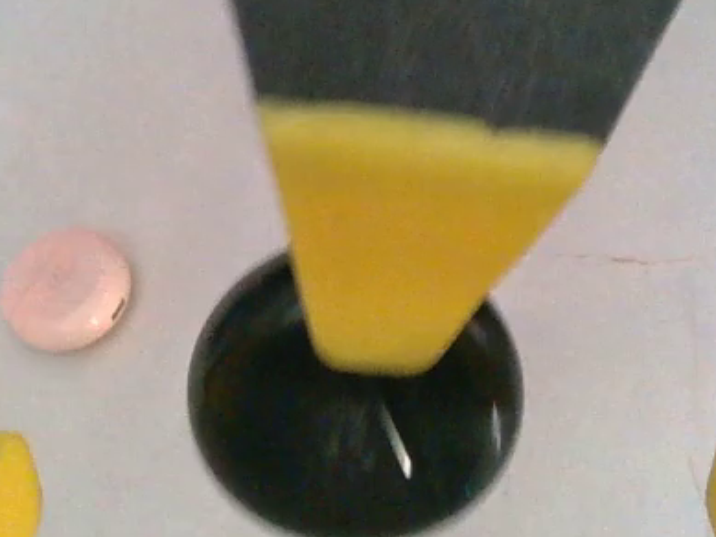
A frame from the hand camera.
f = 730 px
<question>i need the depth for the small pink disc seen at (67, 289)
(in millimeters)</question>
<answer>about 276 millimetres</answer>
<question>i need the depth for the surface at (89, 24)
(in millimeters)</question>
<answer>about 363 millimetres</answer>
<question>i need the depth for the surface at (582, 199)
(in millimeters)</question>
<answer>about 305 millimetres</answer>
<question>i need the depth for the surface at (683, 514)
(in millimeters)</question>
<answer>about 251 millimetres</answer>
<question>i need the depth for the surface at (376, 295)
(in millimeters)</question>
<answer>about 86 millimetres</answer>
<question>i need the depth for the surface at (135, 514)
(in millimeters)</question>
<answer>about 259 millimetres</answer>
